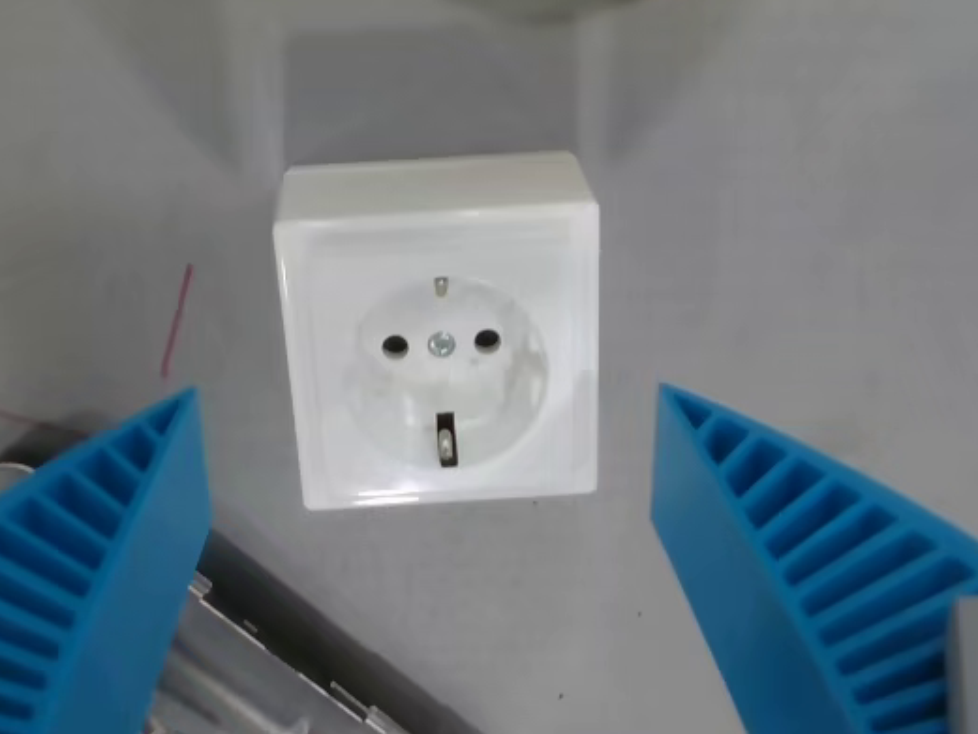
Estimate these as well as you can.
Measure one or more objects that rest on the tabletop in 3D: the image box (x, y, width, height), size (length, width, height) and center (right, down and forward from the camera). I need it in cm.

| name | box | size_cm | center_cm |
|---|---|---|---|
| white power socket | [274, 154, 325, 355] | [6.1, 6.0, 4.9] | [-1.1, -1.0, 24.1] |

